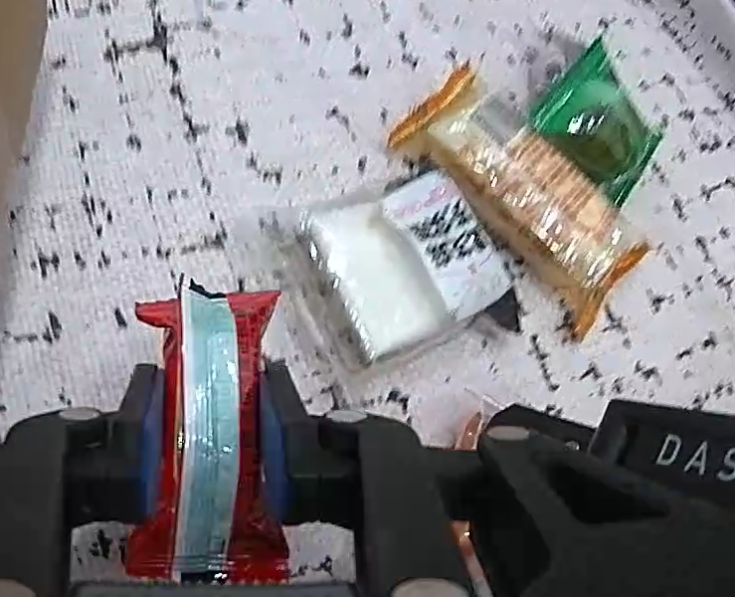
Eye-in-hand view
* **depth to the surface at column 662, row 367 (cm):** 27.4
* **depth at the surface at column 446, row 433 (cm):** 23.5
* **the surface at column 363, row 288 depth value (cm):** 22.7
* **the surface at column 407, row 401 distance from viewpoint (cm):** 23.6
